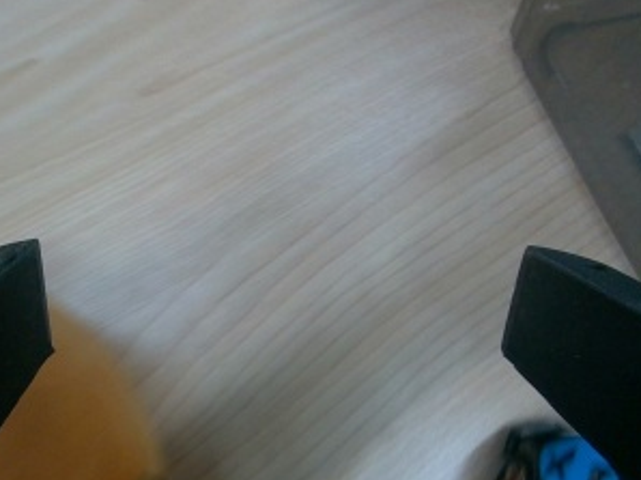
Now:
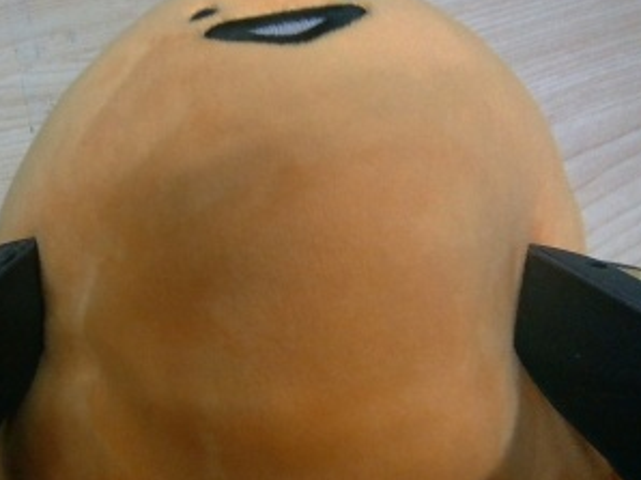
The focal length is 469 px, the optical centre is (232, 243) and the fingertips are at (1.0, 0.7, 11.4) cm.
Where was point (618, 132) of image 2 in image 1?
[280, 250]
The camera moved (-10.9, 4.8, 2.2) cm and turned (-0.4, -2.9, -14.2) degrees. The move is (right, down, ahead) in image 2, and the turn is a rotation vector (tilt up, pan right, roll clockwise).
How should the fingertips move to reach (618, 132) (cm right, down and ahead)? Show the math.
Match in image 1: (280, 250)
Lens distortion: small
Corrected for the turn = (280, 250) rotated by (0.4, 2.9, 14.2) degrees = (301, 261)
Disparity in x = 301 - 618 = -317 px
Pixels from centre = 301 - 232 = 69 px
Depth = (focal length * move right - pixels from centre * move ahead) / disparity = (469 * (-10.9) - 69 * 2.2) / (-317) = (-5112.1 - 151.8) / (-317) = -5263.9 / (-317) = 16.6 cm
Right of the camera ≈ 13.8 cm
Down from the camera ≈ -4.0 cm
From the fingertips = (right, down, depth) - fingertips = (13.8, -4.0, 16.6) - (1.0, 0.7, 11.4) = (12.8, -4.7, 5.2) cm
Between the fingers? no
